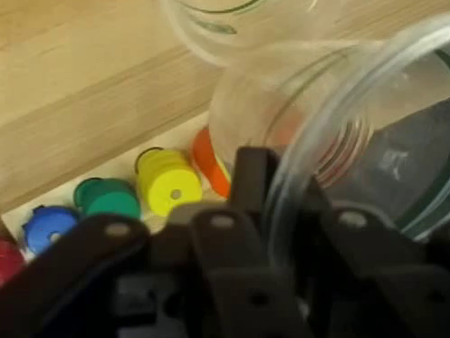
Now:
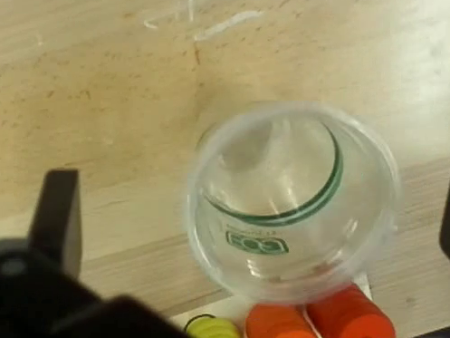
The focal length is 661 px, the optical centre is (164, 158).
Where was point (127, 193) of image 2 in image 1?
[60, 38]
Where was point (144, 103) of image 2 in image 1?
out of view
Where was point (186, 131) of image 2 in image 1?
out of view
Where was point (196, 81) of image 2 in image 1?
out of view
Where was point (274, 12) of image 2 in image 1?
out of view
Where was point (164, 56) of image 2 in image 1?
out of view
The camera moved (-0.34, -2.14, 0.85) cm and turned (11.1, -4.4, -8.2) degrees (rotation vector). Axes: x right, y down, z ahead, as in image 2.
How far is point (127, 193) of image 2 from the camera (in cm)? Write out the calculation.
In image 1: (60, 38)
Lens distortion: small
With the camera's turn undone = (60, 38) rotated by (-11.1, 4.4, 8.2) degrees = (121, 158)
Shift in y = 158 - 193 = -35 px
Pixels from centre = 158 - 158 = 0 px
Depth = (focal length × move down - pixels from centre × move ahead) / shift = (661 × (-2.14) - 0 × 0.85) / (-35) = (-1414.54 - 0) / (-35) = -1414.54 / (-35) = 40.4 cm
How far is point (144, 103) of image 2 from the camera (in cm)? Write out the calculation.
In image 1: out of view, so can't triangulate
Depth ≈ 38.8 cm
